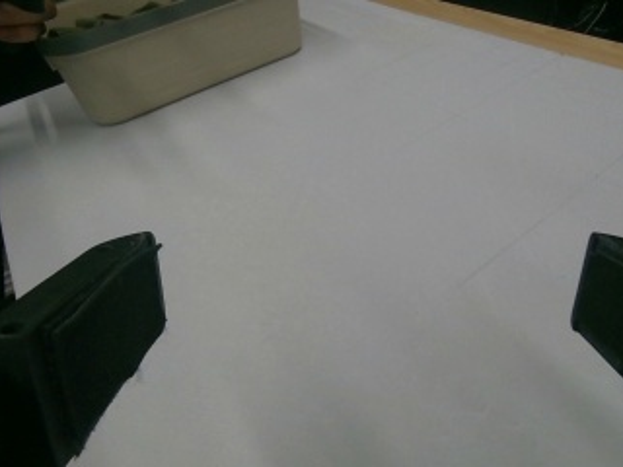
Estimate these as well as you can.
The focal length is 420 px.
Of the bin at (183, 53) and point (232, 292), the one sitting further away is the bin at (183, 53).
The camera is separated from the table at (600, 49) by 0.430m.
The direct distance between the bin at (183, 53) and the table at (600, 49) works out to 0.432m.
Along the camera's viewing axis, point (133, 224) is 0.314m out.
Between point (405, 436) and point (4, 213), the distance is 0.350m.
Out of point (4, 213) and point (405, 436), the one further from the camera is point (4, 213).
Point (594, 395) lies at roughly 0.179m from the camera.
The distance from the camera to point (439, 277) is 0.237m.
